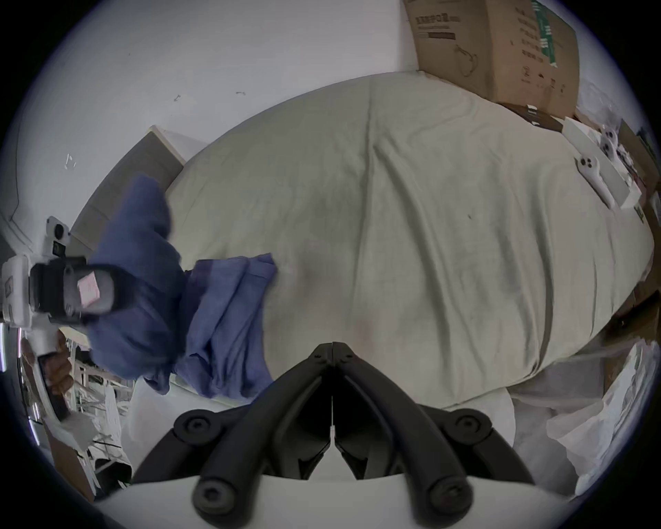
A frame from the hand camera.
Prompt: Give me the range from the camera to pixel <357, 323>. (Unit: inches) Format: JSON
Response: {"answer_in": 6.8}

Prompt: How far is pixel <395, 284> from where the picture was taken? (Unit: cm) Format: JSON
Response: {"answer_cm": 17.8}

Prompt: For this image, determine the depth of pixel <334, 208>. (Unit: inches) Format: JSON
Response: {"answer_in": 9.8}

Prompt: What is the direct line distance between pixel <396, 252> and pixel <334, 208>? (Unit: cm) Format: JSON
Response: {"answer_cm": 10.5}

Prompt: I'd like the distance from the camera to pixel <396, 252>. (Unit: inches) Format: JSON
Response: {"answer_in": 7.6}

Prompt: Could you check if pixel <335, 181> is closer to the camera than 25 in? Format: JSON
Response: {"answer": true}

